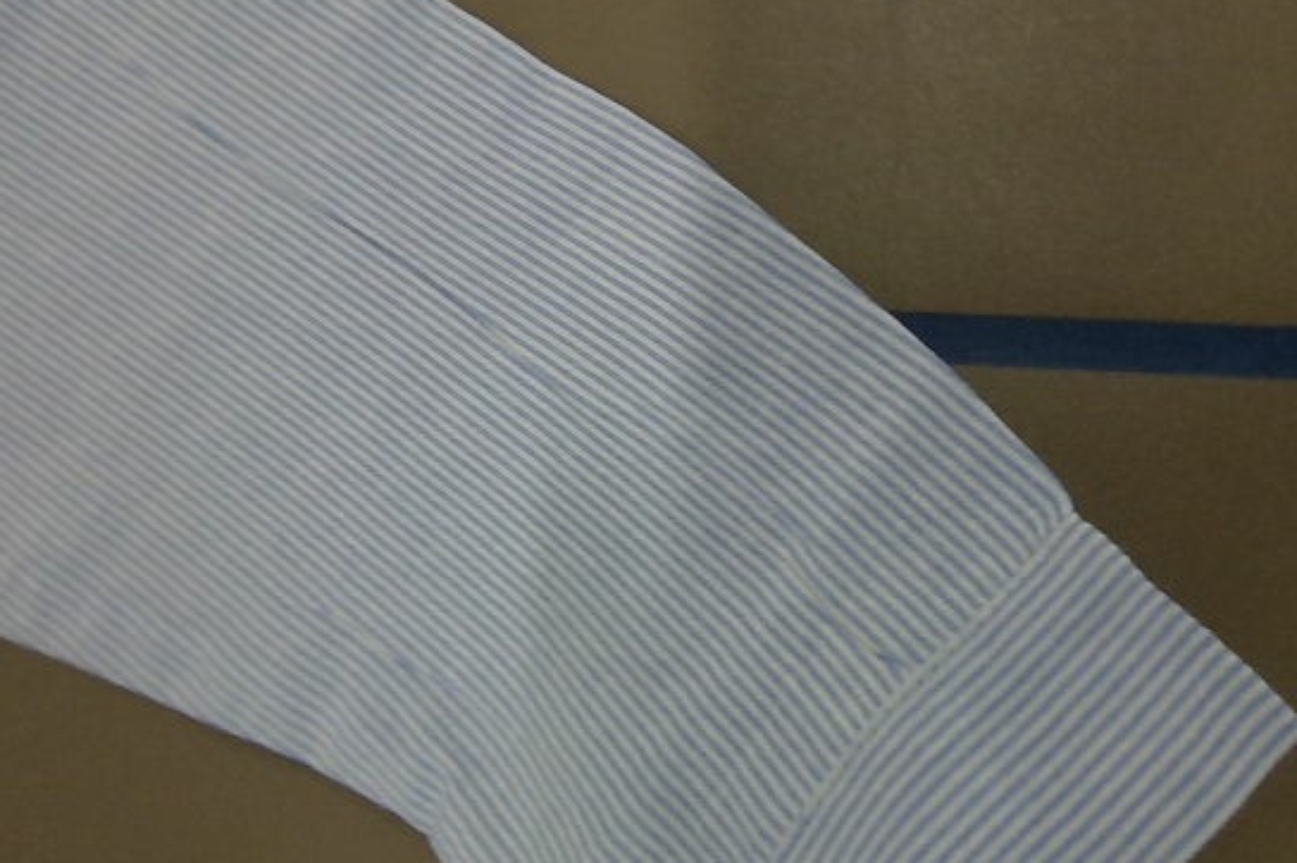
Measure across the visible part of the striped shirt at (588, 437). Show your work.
True span ≈ 14.0 cm
Edge pixels: (356, 790), (746, 199)
Span in the image = √((746 − 356)² + (790 − 199)²) = 708 px
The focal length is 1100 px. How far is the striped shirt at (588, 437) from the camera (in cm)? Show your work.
Distance = focal length × true span ÷ span in the image = 1100 × 14.0 ÷ 708 = 21.8 cm
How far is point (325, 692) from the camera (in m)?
0.221
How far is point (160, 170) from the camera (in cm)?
23.2
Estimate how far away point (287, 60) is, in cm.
23.0
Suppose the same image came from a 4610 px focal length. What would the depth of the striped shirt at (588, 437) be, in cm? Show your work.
Distance = focal length × true span ÷ span in the image = 4610 × 14.0 ÷ 708 = 91.2 cm
